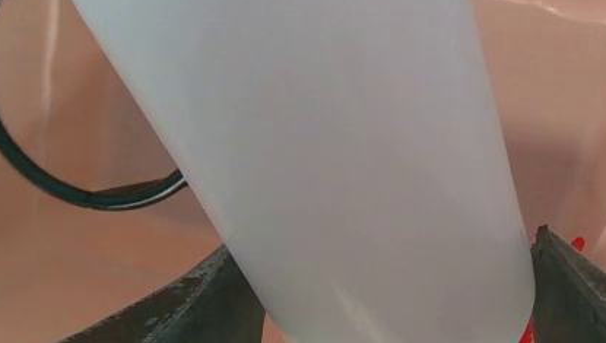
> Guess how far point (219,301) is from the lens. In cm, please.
about 10.8 cm
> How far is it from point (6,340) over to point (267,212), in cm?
about 18.9 cm
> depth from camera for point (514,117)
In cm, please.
about 29.1 cm
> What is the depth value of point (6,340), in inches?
about 10.0 in
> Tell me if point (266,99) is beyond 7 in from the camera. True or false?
false
